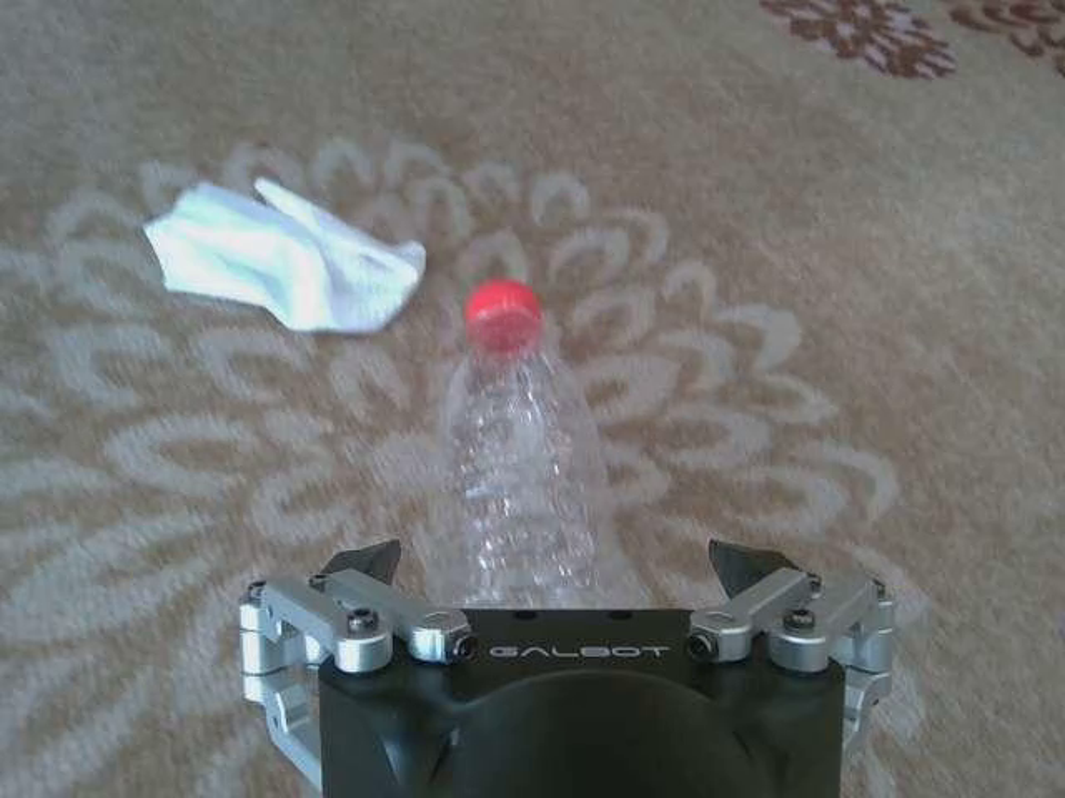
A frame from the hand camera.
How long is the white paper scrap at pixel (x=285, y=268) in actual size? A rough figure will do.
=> 11 cm
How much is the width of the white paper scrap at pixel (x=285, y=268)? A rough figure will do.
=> 6 cm
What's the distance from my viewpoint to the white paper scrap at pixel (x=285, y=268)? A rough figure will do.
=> 28 cm
